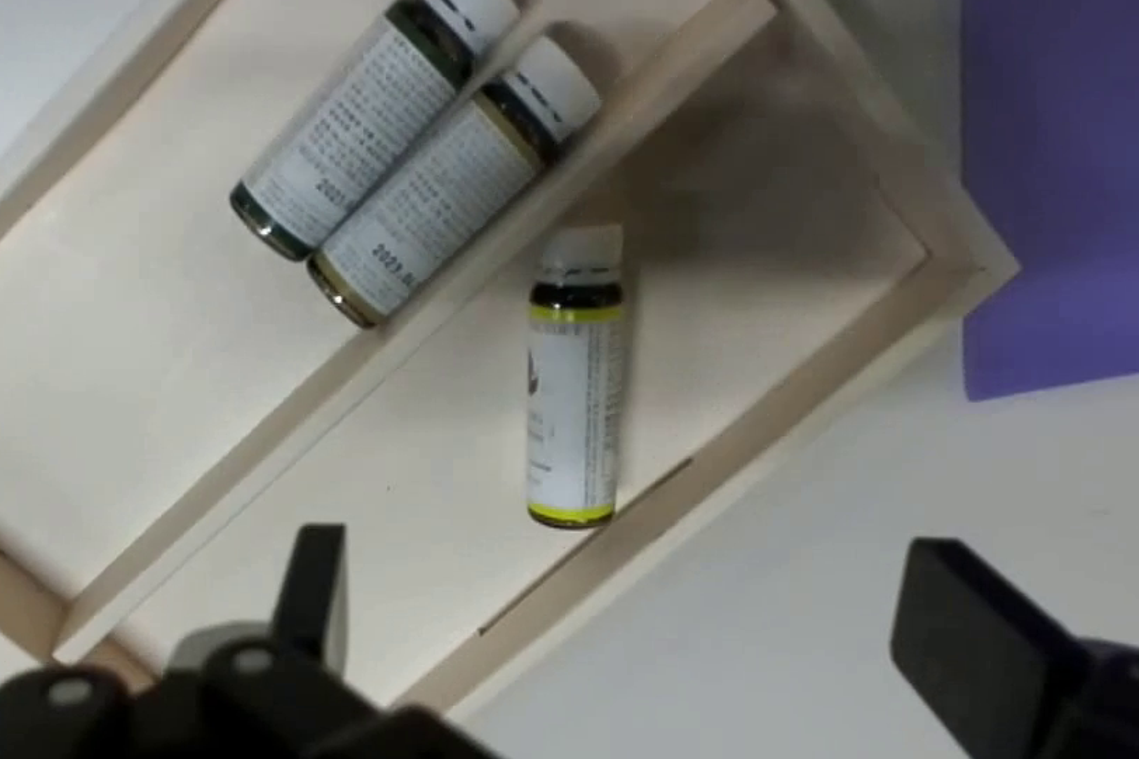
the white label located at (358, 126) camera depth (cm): 23.9
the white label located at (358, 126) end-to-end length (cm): 5.1
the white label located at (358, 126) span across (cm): 2.3
